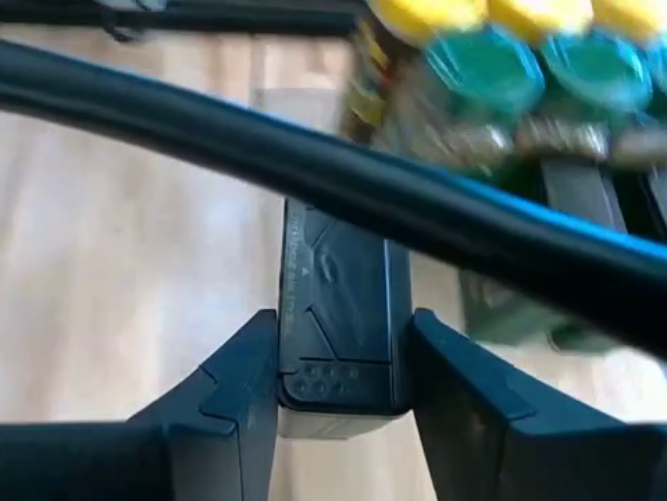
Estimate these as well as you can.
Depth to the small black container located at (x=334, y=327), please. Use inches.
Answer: 3.8 inches
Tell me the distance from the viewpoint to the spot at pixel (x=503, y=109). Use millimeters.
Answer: 165 millimeters
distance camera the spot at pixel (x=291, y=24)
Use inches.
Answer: 15.4 inches
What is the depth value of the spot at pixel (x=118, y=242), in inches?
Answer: 10.7 inches
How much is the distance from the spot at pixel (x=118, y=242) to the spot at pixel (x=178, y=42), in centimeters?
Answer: 19.9 centimeters
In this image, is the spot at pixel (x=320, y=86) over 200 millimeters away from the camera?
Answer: yes
